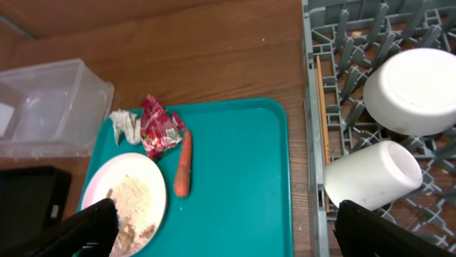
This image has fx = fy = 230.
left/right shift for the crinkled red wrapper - 13.2 centimeters left
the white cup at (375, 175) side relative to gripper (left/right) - Right
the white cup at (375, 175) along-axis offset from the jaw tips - 13.2 centimeters
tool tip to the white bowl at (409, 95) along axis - 20.2 centimeters
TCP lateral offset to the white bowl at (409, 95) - 22.4 centimeters right
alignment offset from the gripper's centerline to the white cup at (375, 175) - 16.0 centimeters right, 7.8 centimeters down
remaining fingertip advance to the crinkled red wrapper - 35.6 centimeters
